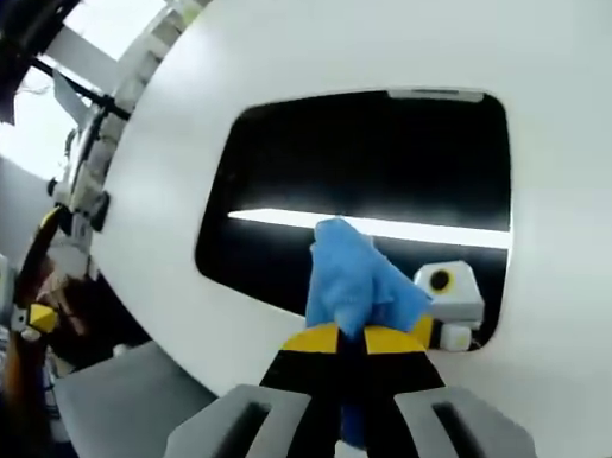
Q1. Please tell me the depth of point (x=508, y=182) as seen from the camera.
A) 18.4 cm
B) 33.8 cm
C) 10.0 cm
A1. C

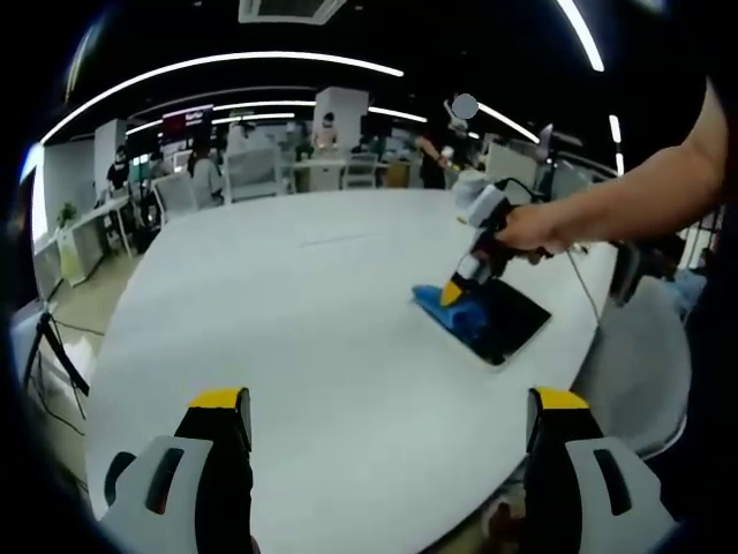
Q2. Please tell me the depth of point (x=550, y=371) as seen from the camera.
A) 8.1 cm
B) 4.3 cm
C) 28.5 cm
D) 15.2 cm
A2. C

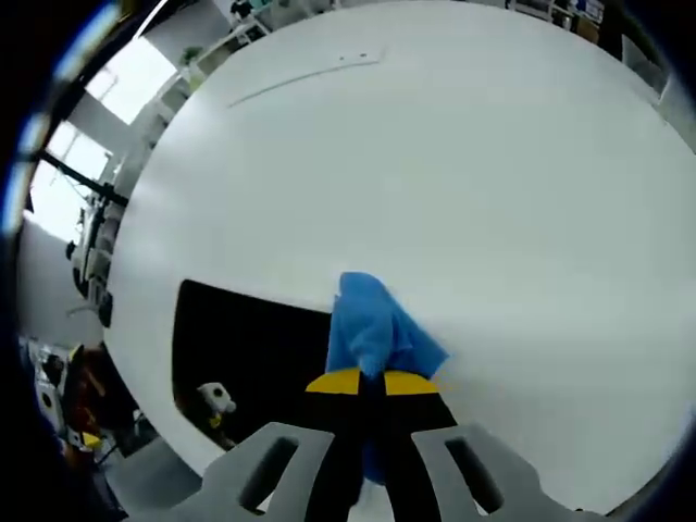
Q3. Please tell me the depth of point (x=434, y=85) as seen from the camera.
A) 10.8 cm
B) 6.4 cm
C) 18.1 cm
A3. C

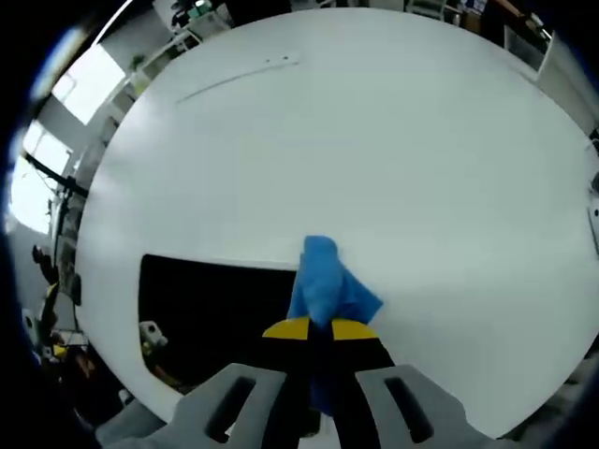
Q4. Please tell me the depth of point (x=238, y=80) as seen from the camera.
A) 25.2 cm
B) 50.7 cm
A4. A

